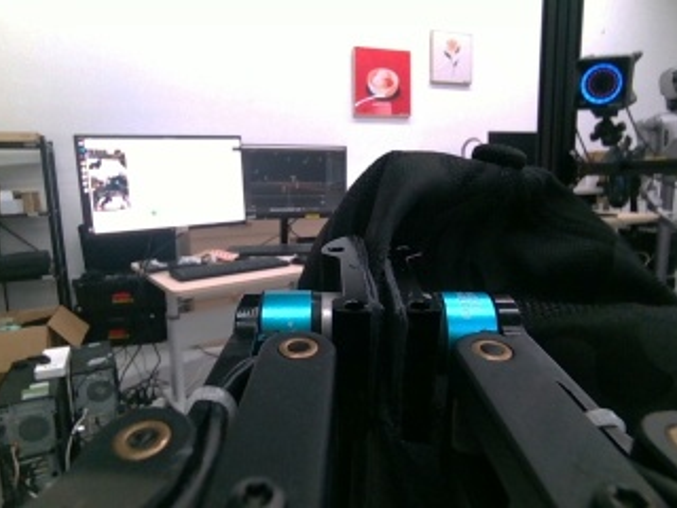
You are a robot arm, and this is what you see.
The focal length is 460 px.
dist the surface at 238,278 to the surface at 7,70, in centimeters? 218.5 centimeters
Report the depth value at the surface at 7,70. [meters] 2.572 meters
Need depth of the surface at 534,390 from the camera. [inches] 2.5 inches
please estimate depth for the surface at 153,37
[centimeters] 283.1 centimeters
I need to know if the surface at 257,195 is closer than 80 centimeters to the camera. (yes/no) no
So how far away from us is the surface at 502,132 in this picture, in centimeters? 307.4 centimeters
